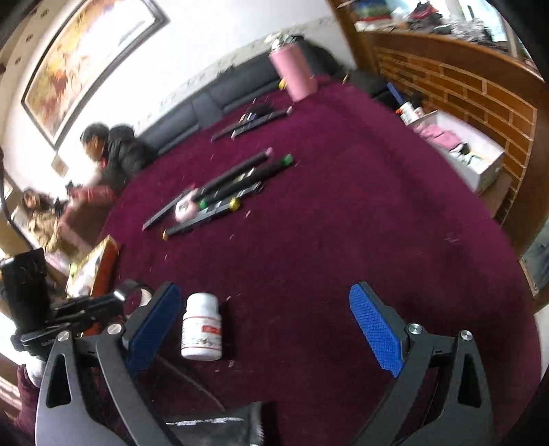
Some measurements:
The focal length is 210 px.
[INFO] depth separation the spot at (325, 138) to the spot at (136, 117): 45.5 inches
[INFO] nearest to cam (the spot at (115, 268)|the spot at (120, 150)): the spot at (115, 268)
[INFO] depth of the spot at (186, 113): 51.3 inches
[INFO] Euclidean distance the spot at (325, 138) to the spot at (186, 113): 54.5 inches
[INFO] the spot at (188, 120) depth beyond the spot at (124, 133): 15.3 inches
